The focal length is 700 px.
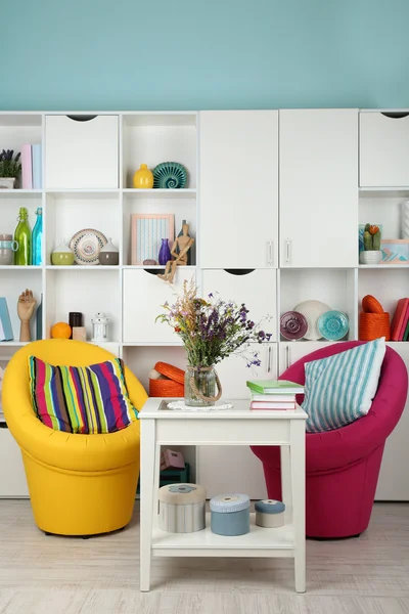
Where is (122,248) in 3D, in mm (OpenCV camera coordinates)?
(-475, -339, 4066)

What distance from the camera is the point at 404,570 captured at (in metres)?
2.90

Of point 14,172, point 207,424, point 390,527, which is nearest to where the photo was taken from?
point 207,424

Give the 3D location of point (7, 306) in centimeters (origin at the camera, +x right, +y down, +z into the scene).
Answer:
(-120, 0, 429)

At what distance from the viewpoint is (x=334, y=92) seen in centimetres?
427

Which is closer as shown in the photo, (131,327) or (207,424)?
(207,424)

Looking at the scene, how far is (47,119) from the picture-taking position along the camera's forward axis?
4004 millimetres

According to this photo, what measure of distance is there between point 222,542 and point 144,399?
45.1 inches

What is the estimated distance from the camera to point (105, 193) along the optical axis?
4.09 m

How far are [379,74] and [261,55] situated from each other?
28.7 inches

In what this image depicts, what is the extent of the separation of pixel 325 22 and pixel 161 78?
41.5 inches

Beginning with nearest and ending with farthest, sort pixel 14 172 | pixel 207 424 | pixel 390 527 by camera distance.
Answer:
1. pixel 207 424
2. pixel 390 527
3. pixel 14 172

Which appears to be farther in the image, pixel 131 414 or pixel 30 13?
pixel 30 13

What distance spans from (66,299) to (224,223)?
1091 mm

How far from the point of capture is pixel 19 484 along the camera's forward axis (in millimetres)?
3977

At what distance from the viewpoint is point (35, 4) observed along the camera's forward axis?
430 centimetres

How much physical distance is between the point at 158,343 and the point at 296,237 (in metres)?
0.97

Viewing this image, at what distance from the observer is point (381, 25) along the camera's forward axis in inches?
169

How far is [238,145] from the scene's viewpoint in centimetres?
396

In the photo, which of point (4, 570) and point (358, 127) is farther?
point (358, 127)

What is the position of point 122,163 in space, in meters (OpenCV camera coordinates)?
(-0.47, -0.82, 4.03)

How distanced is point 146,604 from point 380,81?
3.25m

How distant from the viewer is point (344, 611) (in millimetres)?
2500
